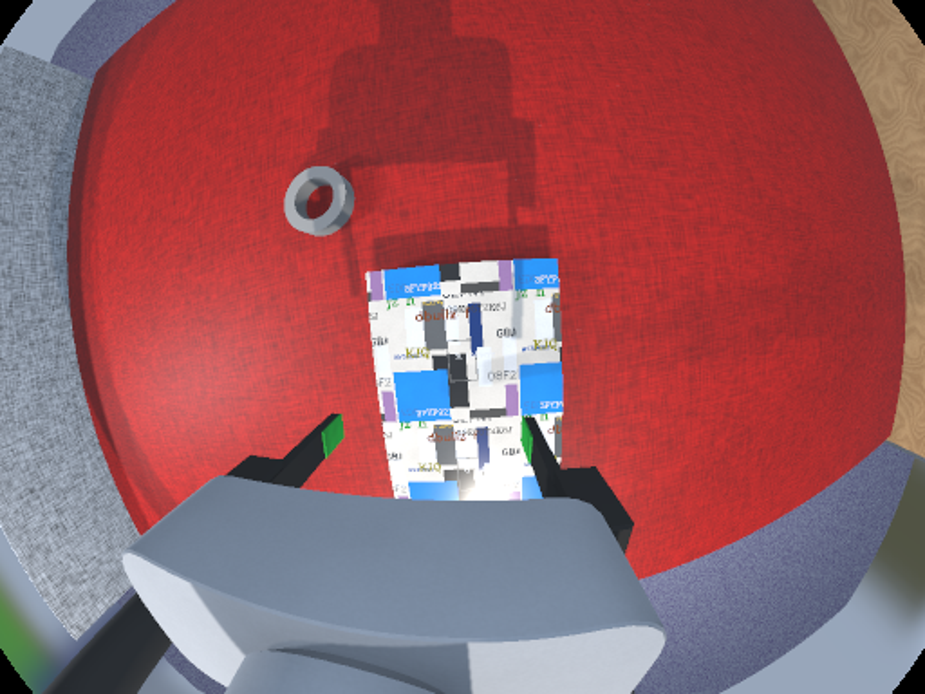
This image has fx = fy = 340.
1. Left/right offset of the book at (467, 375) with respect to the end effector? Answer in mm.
Right: 19 mm
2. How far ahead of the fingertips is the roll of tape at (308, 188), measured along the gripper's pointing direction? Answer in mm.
Roughly 73 mm
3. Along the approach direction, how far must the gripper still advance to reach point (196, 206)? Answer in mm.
Roughly 85 mm
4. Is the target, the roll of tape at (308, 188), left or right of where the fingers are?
Left
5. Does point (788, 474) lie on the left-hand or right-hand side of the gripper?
Right
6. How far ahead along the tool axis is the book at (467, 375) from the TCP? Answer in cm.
Roughly 5.1 cm
